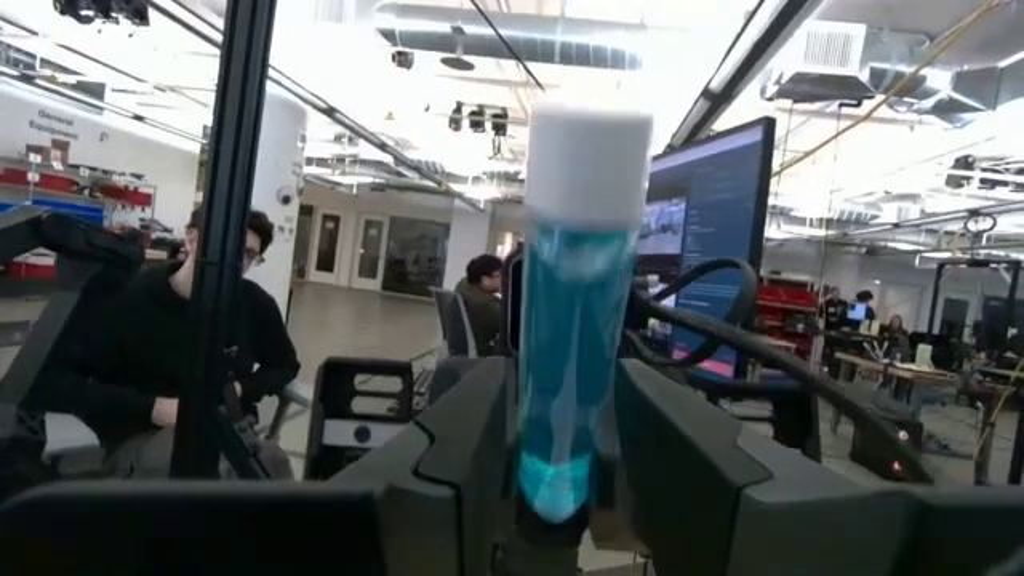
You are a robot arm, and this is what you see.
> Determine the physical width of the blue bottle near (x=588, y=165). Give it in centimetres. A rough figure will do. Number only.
2
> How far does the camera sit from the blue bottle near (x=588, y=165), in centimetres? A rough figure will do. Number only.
8
